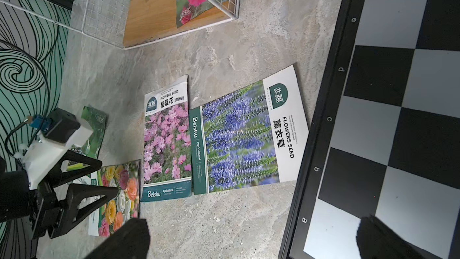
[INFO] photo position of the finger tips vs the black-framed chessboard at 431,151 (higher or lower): Lower.
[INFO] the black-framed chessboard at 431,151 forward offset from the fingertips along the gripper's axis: 53 millimeters.
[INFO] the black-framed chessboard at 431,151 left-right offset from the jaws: Right by 118 millimeters.
